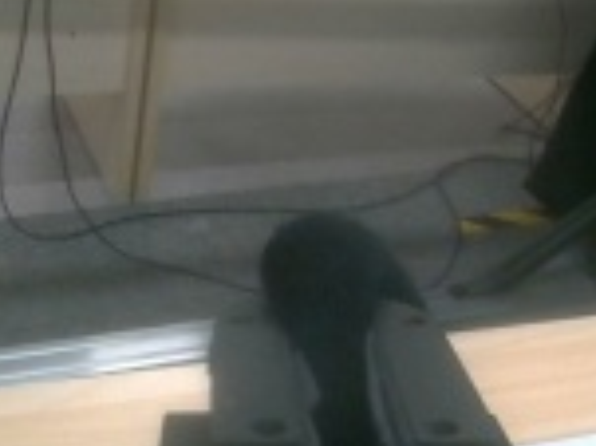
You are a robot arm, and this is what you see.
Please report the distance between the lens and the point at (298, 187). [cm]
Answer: 182 cm
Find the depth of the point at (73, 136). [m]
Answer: 1.78 m
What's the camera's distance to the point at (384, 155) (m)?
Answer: 2.01 m
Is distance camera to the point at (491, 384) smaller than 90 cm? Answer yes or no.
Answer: yes
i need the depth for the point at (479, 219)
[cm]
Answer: 189 cm
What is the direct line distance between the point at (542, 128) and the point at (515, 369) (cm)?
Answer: 187 cm
